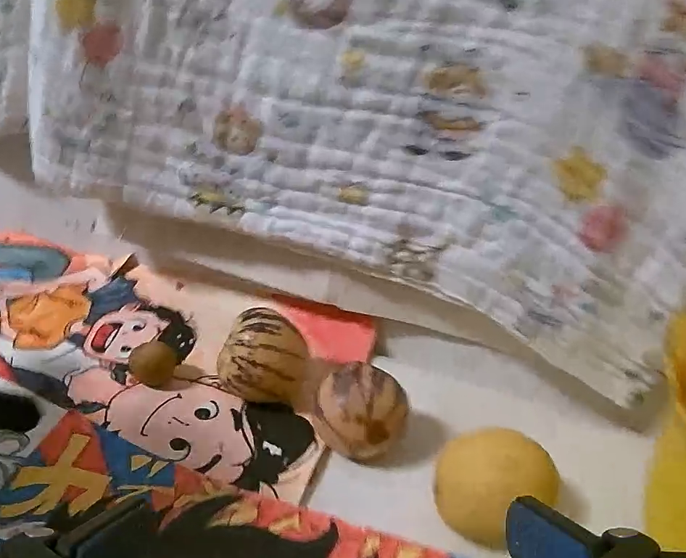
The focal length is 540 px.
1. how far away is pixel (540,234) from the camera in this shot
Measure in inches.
10.9 in
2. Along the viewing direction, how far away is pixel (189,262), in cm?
38.9 cm
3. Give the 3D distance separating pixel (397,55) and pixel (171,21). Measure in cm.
13.3 cm
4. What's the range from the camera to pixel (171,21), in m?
0.285 m
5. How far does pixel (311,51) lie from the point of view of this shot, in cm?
28.3 cm
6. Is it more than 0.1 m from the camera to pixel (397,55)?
yes
